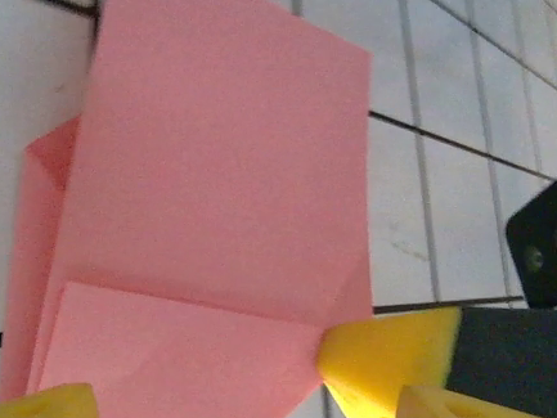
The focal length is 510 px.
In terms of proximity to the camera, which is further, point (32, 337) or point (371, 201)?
point (371, 201)

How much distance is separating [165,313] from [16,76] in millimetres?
81

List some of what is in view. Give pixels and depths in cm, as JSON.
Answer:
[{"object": "folded pink paper", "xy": [216, 197], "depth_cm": 17.3}]

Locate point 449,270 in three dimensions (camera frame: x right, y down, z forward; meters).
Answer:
(0.099, 0.036, 0.303)

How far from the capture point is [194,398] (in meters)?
0.152

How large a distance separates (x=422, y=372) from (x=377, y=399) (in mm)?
14

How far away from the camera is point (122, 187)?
0.494 ft

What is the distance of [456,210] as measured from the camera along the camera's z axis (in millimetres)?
322

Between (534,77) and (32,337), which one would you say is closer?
(32,337)

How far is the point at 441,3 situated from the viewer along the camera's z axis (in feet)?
1.189

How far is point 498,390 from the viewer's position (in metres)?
0.129

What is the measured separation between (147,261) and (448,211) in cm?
21.6

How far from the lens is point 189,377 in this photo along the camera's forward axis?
152 millimetres

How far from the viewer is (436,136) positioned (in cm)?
32.2

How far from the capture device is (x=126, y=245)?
14.8 centimetres

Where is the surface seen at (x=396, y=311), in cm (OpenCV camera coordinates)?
(5.8, 5.1, 25.6)

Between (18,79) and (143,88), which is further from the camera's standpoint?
(143,88)

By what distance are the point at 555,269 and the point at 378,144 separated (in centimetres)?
11.0
